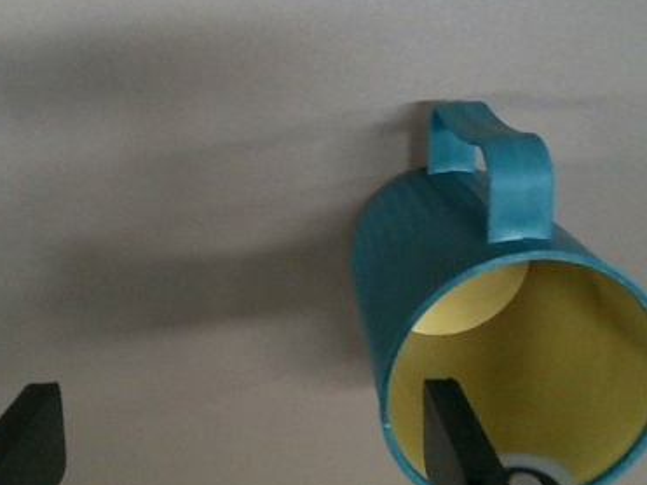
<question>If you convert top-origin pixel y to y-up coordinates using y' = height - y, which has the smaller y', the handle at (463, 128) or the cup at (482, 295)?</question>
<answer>the cup</answer>
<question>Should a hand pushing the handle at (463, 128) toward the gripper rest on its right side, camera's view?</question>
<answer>yes</answer>
